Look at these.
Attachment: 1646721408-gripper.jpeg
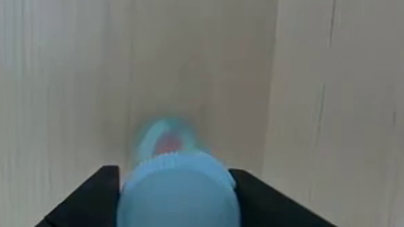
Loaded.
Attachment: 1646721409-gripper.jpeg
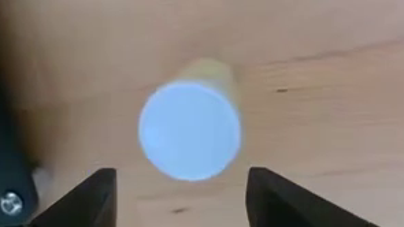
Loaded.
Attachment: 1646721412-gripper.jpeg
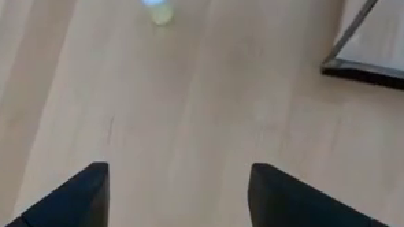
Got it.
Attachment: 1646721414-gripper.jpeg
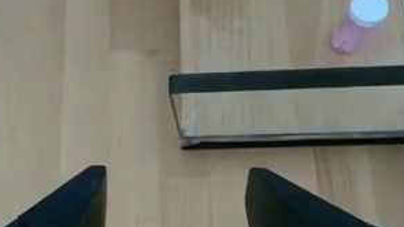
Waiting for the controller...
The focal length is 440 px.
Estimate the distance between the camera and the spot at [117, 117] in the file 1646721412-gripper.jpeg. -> 17.1 in
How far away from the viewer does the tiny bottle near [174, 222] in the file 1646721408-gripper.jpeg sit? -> 3.4 in
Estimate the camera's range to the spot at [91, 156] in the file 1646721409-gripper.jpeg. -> 7.4 in
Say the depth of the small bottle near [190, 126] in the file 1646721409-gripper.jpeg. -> 4.4 in
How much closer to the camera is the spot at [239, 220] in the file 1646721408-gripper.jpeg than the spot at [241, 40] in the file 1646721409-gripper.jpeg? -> 3.0 in
